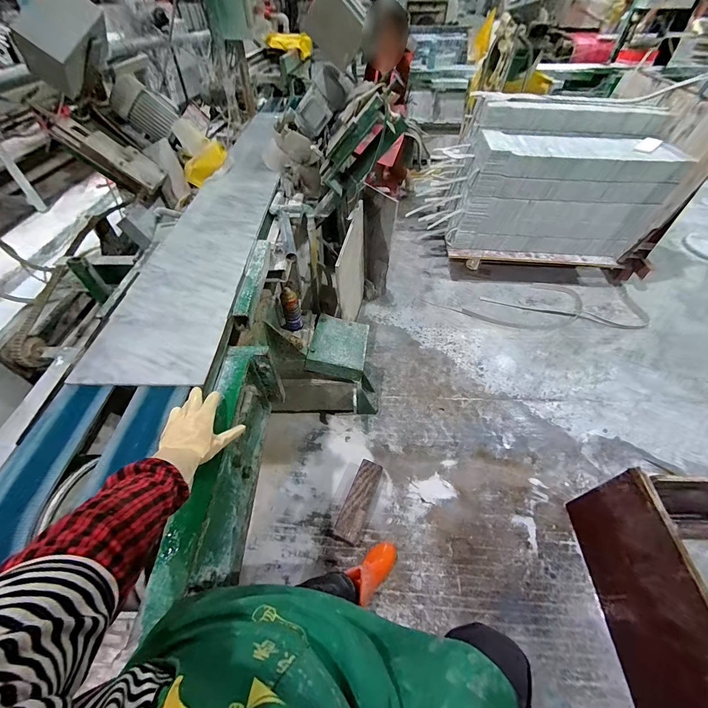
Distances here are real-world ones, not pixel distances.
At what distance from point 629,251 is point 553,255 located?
1.262 feet

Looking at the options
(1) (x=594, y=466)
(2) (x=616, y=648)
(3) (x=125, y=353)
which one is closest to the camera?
(3) (x=125, y=353)

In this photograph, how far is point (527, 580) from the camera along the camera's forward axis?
100.9 centimetres

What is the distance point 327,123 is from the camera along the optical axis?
3.885 ft

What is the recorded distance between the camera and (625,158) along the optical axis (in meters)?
1.40

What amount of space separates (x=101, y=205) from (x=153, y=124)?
1.41 metres

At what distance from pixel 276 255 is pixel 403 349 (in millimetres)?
827

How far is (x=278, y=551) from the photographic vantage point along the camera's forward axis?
1.06 m

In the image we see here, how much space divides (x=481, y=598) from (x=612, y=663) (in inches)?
14.23

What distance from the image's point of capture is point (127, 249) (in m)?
1.76

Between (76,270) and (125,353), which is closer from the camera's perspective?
(125,353)

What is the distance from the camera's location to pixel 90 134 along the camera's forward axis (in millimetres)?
1075

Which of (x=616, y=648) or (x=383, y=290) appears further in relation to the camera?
(x=383, y=290)

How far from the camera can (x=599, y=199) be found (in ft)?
5.00

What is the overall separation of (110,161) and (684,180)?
2.34 m

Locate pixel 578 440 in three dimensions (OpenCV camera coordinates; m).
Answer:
(0.936, 0.361, 1.322)

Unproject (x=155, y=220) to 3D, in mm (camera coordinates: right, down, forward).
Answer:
(-711, -476, 1132)

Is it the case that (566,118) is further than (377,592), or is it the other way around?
(566,118)

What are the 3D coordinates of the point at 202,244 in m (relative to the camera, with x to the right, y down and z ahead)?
(-0.476, -0.345, 0.998)

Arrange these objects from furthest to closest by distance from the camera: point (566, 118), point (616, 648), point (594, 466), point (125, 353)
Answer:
point (566, 118), point (594, 466), point (616, 648), point (125, 353)

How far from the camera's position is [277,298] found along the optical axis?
45.00 inches

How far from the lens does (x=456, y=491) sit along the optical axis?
1.19m

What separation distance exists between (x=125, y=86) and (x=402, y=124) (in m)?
0.97
